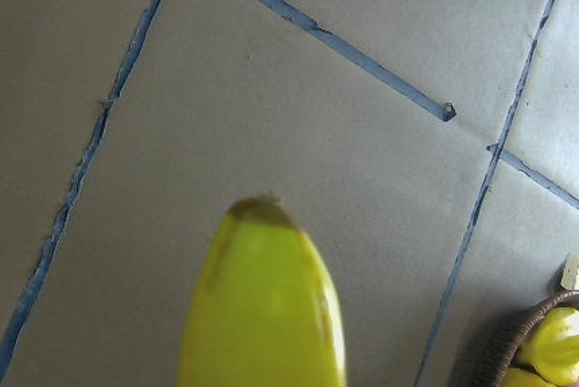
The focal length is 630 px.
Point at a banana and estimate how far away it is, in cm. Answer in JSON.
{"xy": [263, 351], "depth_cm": 13.8}
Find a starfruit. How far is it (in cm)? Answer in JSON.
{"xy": [559, 347], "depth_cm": 59.6}
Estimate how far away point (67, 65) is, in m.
0.35
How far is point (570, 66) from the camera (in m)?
0.65
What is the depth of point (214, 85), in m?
0.41
